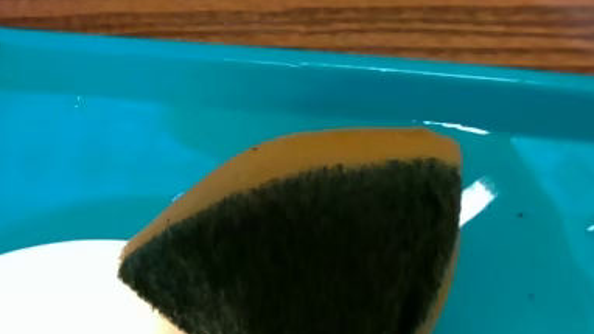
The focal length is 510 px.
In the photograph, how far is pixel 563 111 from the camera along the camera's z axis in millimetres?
150

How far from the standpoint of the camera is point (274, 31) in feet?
0.574

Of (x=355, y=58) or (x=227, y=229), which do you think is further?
(x=355, y=58)

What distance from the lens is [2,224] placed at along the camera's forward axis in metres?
0.162

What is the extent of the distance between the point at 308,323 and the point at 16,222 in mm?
129

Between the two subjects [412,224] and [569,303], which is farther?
[569,303]

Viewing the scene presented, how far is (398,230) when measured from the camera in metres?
0.072

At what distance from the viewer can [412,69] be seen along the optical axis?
150 mm

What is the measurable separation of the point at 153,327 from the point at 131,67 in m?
0.080

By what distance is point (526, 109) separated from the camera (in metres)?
0.151

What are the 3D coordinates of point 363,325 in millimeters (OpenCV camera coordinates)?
(9, 22, 69)

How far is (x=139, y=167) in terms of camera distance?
0.536 feet

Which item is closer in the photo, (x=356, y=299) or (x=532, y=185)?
(x=356, y=299)

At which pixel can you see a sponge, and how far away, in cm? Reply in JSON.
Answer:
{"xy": [324, 255], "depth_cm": 7.1}

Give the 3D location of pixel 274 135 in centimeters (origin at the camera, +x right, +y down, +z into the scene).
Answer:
(-0.7, -1.0, 16.3)

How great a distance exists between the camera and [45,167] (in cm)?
16.6

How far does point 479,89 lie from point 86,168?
0.125 metres

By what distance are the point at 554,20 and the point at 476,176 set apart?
0.204 ft
